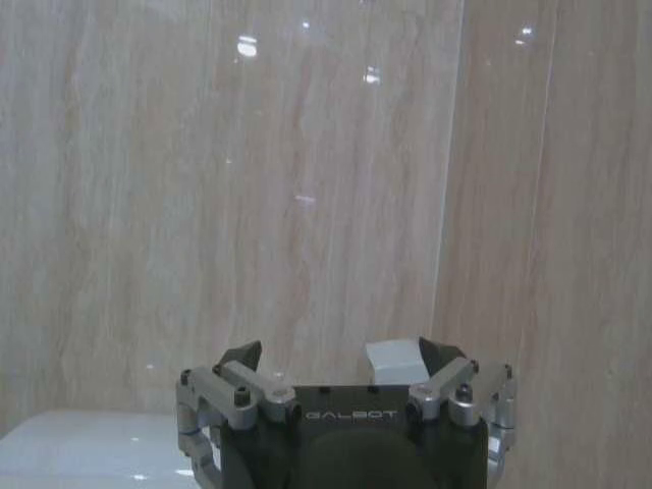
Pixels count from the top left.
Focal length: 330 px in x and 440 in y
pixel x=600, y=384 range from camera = 31.4 cm
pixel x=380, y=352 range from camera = 57.3 cm
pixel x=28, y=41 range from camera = 57.1 cm
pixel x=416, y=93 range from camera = 64.5 cm
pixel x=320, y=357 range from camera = 65.0 cm
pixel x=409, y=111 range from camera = 64.5 cm
